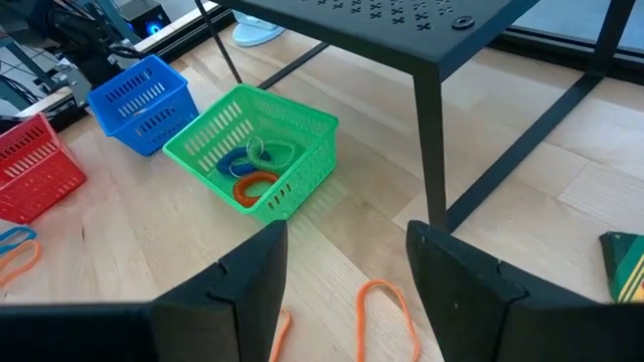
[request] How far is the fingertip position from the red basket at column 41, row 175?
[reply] That's about 17.6 in.
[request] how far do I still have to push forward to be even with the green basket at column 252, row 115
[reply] Roughly 11.2 in ahead of the tips.
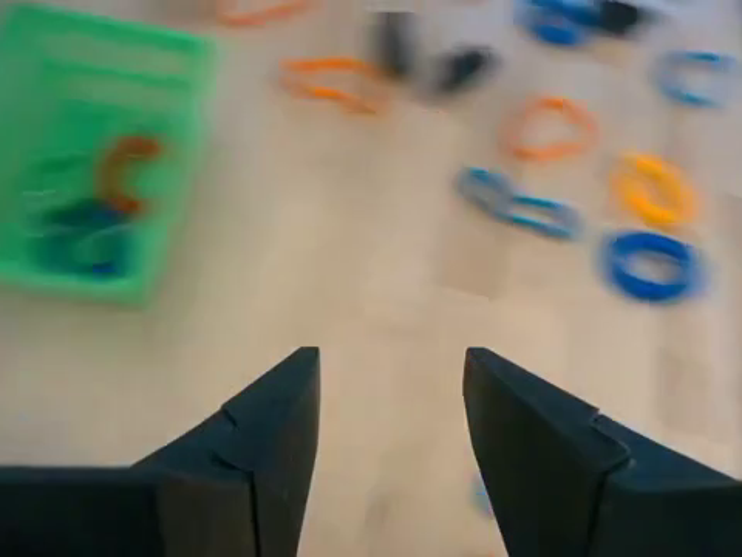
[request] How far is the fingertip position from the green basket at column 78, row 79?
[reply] That's about 11.1 in.
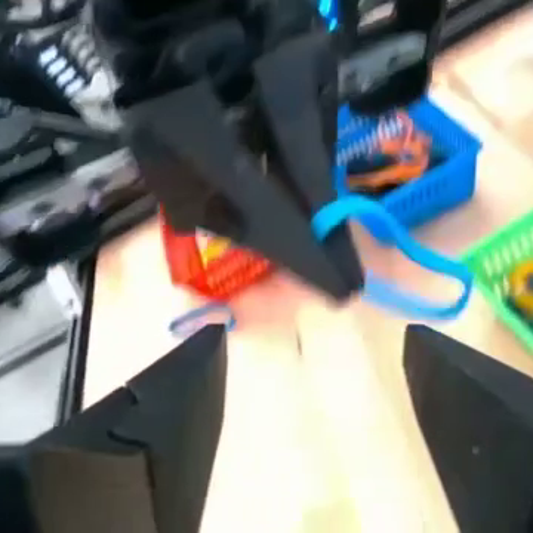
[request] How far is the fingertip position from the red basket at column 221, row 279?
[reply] That's about 13.6 in.
